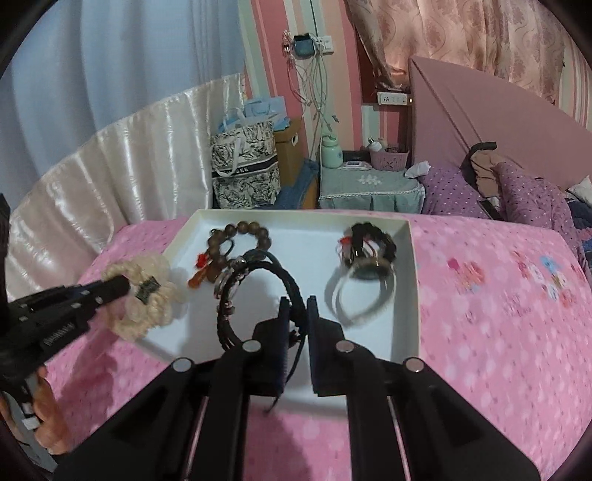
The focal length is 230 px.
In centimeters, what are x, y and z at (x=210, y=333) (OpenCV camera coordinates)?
(-9.9, 10.5, 23.6)

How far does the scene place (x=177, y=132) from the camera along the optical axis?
0.537 m

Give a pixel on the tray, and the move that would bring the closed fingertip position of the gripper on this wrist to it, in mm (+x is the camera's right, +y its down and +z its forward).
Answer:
(413, 281), offset (120, 4, 83)

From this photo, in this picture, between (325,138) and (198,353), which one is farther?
(325,138)

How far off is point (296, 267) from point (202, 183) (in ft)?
1.678

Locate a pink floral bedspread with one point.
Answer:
(500, 315)

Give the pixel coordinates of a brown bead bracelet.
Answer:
[241,237]

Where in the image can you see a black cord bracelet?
[259,289]

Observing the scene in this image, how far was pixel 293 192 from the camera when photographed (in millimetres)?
960

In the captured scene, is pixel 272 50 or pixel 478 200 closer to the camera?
pixel 478 200

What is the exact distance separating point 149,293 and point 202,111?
59.6cm

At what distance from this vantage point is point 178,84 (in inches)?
17.94

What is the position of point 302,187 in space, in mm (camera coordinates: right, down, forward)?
(28, -249, 1005)

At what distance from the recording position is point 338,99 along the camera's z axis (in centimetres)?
92.6

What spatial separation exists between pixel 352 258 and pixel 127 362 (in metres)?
0.330

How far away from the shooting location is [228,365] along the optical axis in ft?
0.199

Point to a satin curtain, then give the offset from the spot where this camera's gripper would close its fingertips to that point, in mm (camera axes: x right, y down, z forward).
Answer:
(122, 163), offset (-431, -233, 287)

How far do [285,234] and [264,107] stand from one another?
878 millimetres

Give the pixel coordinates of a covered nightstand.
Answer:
(366, 189)

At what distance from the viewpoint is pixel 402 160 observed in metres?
0.970

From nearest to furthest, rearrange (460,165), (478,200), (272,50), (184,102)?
(184,102) → (478,200) → (272,50) → (460,165)

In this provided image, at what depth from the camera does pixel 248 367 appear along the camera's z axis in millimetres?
64

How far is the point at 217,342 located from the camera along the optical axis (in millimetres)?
228
